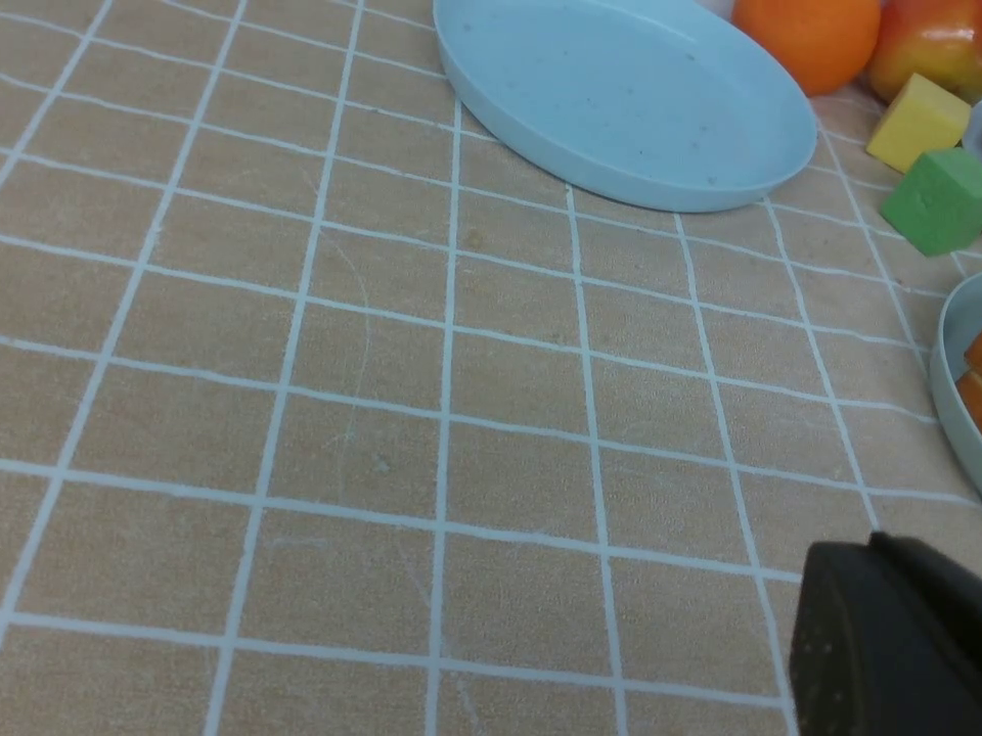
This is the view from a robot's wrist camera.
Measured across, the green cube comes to 4 centimeters.
